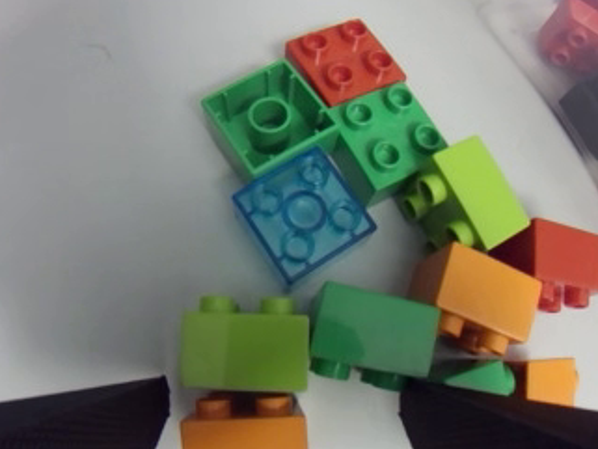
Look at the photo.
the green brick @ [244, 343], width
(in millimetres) 19 mm
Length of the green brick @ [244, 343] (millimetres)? 31 mm
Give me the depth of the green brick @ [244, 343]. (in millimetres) 101 mm
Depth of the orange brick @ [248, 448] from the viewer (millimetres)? 97 mm
